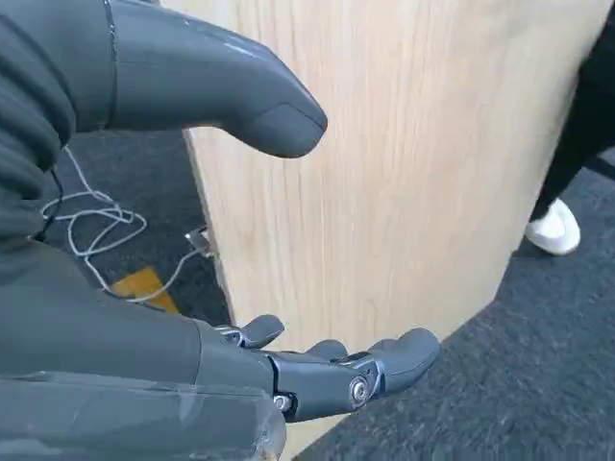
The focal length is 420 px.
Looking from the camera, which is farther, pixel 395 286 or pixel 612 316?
pixel 612 316

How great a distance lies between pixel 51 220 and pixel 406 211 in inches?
43.66

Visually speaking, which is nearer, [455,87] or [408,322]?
[455,87]

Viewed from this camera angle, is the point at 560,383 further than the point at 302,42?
Yes

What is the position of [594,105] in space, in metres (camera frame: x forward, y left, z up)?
(0.607, -0.436, 0.191)

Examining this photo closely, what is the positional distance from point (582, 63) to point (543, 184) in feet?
0.85

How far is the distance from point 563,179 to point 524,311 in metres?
0.35

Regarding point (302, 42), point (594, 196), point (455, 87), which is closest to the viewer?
point (302, 42)

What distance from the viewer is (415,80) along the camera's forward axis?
40.5 cm

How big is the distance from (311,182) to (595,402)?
782 mm

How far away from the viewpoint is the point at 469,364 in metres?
0.85

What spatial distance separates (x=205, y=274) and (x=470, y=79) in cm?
82.7

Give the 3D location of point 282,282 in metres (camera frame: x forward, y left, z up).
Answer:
(0.449, 0.027, -0.056)

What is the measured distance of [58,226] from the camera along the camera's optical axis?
1236 millimetres

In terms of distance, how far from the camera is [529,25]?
467 mm

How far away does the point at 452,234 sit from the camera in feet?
2.09

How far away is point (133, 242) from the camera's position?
3.875 ft

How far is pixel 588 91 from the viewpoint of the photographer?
604mm

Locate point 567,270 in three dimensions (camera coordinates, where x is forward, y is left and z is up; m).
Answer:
(1.051, -0.682, -0.105)

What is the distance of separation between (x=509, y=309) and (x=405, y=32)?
2.607ft

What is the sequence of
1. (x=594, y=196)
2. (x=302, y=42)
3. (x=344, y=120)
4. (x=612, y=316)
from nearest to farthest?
(x=302, y=42) → (x=344, y=120) → (x=612, y=316) → (x=594, y=196)

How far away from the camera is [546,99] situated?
1.921 feet

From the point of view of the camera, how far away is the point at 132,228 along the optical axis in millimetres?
1227
